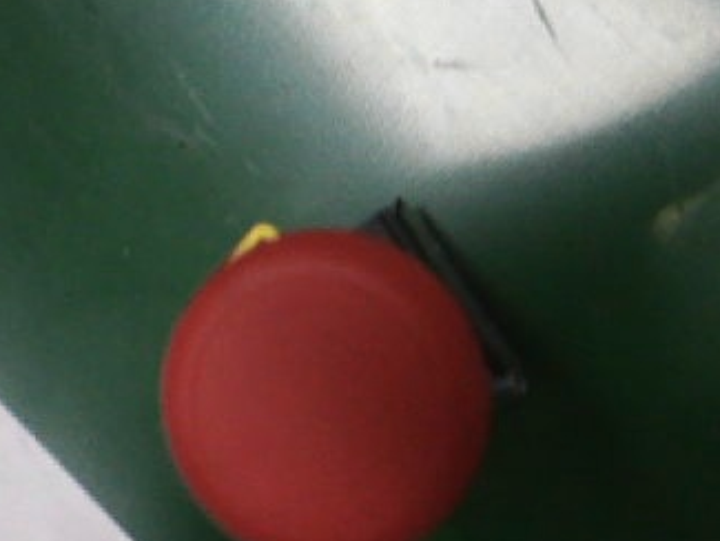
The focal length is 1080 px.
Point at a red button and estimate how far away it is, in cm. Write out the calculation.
Position in the image: (324, 391)
Edge pixels: (208, 281), (444, 518)
Apparent size = √((444 − 208)² + (518 − 281)²) = 334 px
Real size ≈ 3.8 cm
Distance from the camera = focal length × real size / apparent size = 1080 × 3.8 / 334 = 12.3 cm
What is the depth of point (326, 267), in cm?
12.1
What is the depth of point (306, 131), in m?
0.181
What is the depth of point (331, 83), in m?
0.179
